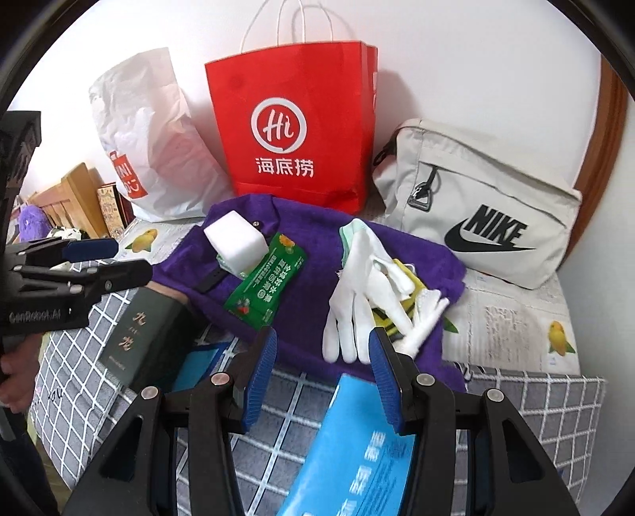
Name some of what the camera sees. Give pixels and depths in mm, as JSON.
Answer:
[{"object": "checked cover", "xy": [286, 401], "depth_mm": 215}, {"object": "red paper bag", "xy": [294, 131], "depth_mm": 289}, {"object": "grey Nike bag", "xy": [480, 210], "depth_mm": 262}, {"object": "green packet", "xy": [267, 278], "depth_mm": 285}, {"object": "purple towel", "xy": [304, 243], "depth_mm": 350}, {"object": "white sponge", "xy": [235, 238], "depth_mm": 268}]

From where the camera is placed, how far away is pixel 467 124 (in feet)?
1.030

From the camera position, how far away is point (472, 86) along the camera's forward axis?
0.261m

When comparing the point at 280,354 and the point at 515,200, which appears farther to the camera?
the point at 515,200

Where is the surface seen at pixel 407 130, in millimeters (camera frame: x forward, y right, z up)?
(282, 117, 192)

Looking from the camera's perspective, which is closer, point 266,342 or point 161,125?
point 266,342

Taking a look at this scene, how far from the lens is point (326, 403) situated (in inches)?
8.37

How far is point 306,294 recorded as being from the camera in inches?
11.47

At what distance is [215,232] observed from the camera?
0.282 metres

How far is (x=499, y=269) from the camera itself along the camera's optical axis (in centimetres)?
28.7

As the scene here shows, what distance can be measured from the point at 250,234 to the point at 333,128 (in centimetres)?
17.0

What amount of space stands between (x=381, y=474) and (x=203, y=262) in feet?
1.066

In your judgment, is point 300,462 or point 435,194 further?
point 435,194

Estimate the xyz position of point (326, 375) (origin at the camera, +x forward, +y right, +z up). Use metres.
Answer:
(0.208, 0.003, -0.096)

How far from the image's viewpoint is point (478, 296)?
0.286 m

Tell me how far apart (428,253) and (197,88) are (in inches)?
20.85

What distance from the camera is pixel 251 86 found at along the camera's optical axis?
9.78 inches

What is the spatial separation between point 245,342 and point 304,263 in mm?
131
